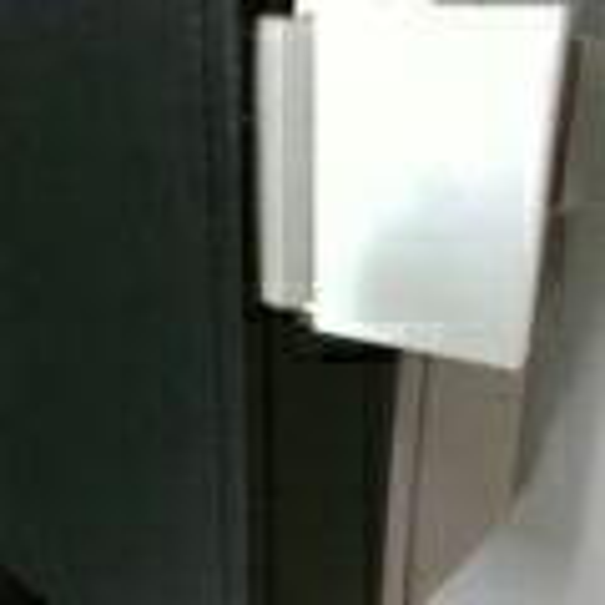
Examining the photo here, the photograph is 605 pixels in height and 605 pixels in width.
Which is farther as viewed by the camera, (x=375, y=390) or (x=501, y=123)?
(x=375, y=390)

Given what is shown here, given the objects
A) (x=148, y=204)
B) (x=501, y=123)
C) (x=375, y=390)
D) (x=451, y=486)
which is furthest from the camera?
(x=451, y=486)

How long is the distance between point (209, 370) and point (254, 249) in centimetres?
2.4

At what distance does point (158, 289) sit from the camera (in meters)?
0.13

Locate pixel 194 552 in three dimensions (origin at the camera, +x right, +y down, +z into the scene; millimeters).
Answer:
(-25, 43, 147)

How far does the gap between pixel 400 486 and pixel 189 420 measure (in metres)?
0.06

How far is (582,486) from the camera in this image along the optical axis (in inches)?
8.80

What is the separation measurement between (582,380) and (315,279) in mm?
131

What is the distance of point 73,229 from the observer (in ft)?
0.45

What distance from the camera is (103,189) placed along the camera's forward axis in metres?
0.13

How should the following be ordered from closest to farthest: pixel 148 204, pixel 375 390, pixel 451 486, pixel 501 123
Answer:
pixel 501 123
pixel 148 204
pixel 375 390
pixel 451 486

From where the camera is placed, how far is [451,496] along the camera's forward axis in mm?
197

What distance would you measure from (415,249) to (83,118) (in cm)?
6.2

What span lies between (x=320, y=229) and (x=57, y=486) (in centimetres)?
10.3

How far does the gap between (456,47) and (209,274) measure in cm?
5.1

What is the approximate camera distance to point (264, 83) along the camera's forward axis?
10.5cm

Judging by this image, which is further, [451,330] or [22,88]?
[22,88]

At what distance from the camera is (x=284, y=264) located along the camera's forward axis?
114 mm

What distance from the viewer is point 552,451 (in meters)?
0.23

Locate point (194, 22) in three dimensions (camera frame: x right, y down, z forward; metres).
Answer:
(-0.018, -0.042, 0.106)

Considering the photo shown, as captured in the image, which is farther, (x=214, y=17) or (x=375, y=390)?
(x=375, y=390)

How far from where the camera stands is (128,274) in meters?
0.13

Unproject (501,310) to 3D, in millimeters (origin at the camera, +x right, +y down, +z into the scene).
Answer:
(22, -2, 97)
